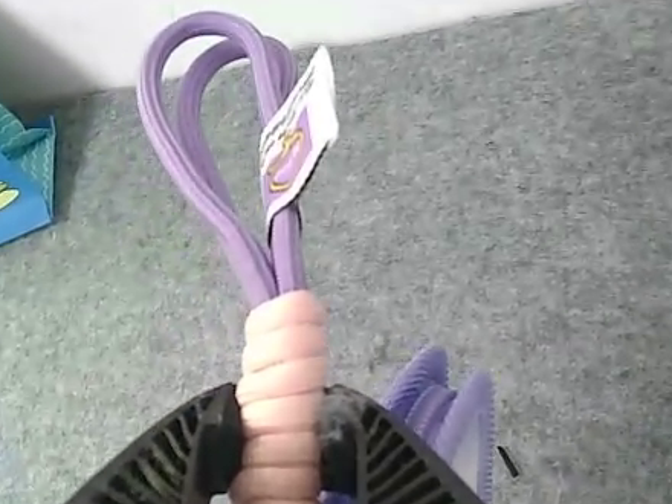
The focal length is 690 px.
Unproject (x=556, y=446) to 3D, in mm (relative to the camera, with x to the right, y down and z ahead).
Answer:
(87, 77, 275)

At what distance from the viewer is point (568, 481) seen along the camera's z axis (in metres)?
0.269

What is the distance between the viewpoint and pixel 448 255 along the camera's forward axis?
0.324 meters

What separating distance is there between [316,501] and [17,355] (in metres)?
0.348

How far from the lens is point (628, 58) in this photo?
31.3 cm

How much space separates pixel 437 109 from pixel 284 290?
0.794ft

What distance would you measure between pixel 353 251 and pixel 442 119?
0.255 ft

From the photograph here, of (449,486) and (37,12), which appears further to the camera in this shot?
(37,12)

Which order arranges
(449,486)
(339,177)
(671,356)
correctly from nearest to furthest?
(449,486) → (671,356) → (339,177)

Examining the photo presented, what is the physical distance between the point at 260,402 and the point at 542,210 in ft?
0.716

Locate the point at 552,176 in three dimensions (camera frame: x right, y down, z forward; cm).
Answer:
(9.5, -3.3, 31.2)

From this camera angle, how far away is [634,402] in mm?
267

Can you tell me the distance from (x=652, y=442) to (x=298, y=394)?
0.627 ft

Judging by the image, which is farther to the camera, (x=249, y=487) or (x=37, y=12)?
(x=37, y=12)

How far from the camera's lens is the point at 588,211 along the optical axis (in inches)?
11.78

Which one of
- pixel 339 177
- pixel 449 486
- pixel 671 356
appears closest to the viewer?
pixel 449 486

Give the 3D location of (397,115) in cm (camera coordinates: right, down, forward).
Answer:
(3.1, -7.0, 36.1)

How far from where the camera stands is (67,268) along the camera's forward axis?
42.0cm

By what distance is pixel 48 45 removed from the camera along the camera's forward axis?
1.476ft

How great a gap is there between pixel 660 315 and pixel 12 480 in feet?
1.114

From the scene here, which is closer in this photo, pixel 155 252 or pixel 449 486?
pixel 449 486

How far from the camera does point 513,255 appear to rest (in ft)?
1.011

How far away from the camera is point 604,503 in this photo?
0.853 ft
